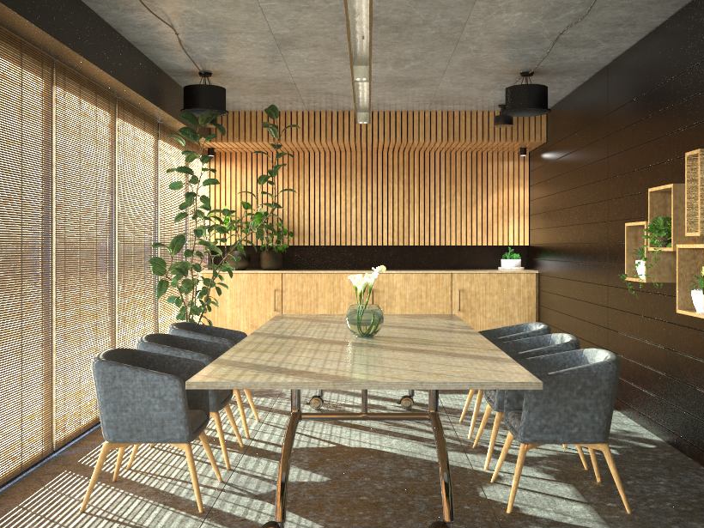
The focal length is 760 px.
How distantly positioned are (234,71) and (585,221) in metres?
4.22

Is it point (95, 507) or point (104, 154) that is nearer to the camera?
point (95, 507)

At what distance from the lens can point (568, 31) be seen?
6.56 m

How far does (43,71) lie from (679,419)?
18.3ft

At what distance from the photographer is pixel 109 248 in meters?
7.17

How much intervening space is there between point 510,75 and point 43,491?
239 inches

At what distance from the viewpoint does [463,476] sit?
17.6ft

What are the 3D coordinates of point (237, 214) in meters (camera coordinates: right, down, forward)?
(-1.75, -0.76, 11.66)

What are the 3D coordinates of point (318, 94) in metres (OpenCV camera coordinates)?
(-0.41, -2.09, 9.31)

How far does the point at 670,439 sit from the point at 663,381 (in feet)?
1.53

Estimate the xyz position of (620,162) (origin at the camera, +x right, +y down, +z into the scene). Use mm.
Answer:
(2618, -989, 7369)

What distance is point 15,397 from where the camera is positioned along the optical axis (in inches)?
208

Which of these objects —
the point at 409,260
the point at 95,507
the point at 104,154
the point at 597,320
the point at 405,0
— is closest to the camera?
the point at 95,507

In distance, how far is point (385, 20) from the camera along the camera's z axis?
6.26 meters

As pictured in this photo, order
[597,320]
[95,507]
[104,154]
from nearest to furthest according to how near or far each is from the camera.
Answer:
[95,507], [104,154], [597,320]

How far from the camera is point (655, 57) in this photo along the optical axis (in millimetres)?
6439

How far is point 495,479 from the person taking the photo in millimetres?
5242

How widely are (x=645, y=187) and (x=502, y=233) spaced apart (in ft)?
16.7

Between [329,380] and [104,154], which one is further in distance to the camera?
[104,154]

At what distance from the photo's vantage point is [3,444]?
5.14m

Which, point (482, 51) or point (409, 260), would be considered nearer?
point (482, 51)

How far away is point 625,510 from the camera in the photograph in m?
4.67

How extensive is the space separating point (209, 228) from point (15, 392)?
4.91 meters
